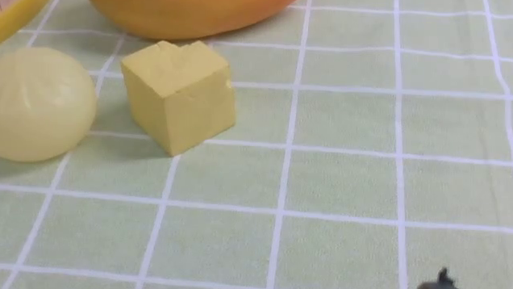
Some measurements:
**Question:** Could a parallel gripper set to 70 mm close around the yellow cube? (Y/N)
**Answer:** Y

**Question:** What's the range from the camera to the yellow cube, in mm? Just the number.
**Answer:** 315

